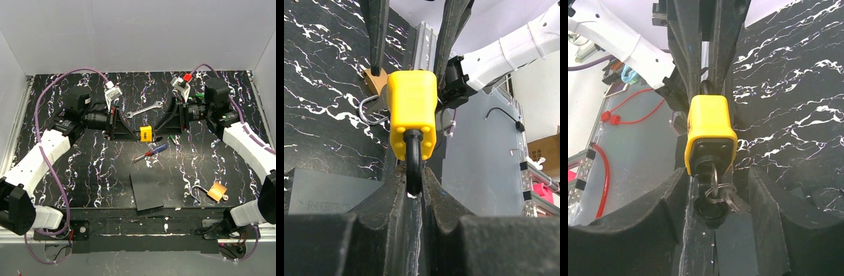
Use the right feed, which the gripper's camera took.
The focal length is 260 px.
Operator: Looking at this photo, what's the depth of the yellow padlock at pixel (708, 127)?
Options: 143 millimeters | 98 millimeters
Robot: 143 millimeters
Operator: Depth of the surface at (751, 6) minus depth of the surface at (674, 154)?
Options: 172 millimeters | 111 millimeters | 268 millimeters
Robot: 111 millimeters
Operator: As seen in the photo, which lies farther from the camera: the surface at (825, 163) or the surface at (691, 268)?
Options: the surface at (691, 268) | the surface at (825, 163)
Robot: the surface at (691, 268)
Operator: Work out how far the surface at (579, 131) is from the camera's viewpoint.
Options: 1313 millimeters | 2329 millimeters
Robot: 2329 millimeters
Operator: From where this photo was taken, how far away is the surface at (678, 60)?
Options: 331 millimeters | 219 millimeters
Robot: 219 millimeters
Operator: Give me the direct distance from the yellow padlock at pixel (708, 127) to the surface at (700, 160).
Options: 21 millimeters | 40 millimeters
Robot: 21 millimeters
Operator: How far is the surface at (700, 160) from me, looking through this camera?
Options: 153 millimeters | 92 millimeters
Robot: 153 millimeters
